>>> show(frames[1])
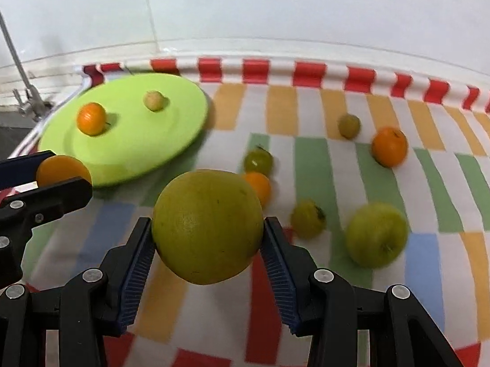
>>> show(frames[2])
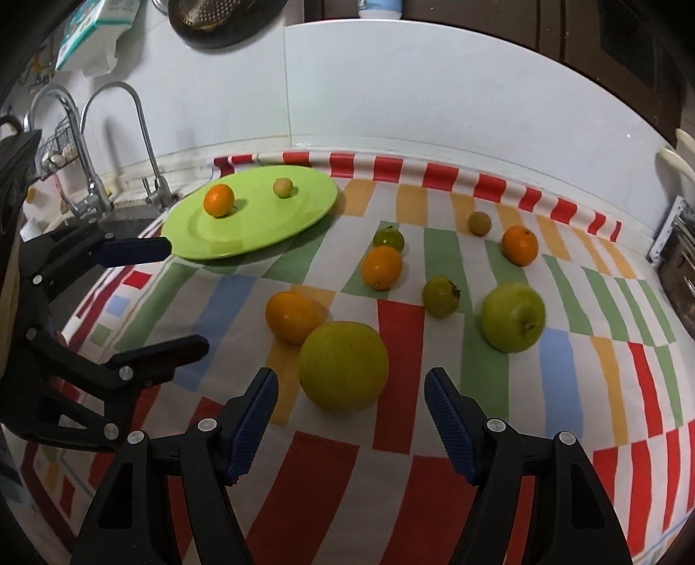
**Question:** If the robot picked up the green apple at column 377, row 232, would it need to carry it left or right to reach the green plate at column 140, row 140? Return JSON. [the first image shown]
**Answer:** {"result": "left"}

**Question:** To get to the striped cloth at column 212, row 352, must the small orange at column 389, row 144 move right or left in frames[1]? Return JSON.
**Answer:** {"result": "left"}

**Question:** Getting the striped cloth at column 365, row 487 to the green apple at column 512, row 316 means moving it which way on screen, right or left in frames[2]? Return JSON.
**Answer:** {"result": "right"}

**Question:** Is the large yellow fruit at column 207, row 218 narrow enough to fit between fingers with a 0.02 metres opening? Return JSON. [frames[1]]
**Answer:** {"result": false}

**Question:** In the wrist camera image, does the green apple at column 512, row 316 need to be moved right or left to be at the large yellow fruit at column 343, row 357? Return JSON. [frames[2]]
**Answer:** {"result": "left"}

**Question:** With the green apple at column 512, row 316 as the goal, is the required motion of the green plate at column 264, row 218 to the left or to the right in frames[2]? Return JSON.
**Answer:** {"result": "right"}

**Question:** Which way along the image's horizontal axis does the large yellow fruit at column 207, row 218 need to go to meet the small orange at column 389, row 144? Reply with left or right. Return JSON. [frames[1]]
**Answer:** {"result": "right"}

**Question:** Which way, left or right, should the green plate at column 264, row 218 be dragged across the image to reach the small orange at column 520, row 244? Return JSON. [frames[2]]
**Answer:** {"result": "right"}

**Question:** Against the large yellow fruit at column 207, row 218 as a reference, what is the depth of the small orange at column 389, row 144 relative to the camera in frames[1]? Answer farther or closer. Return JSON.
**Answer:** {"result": "farther"}

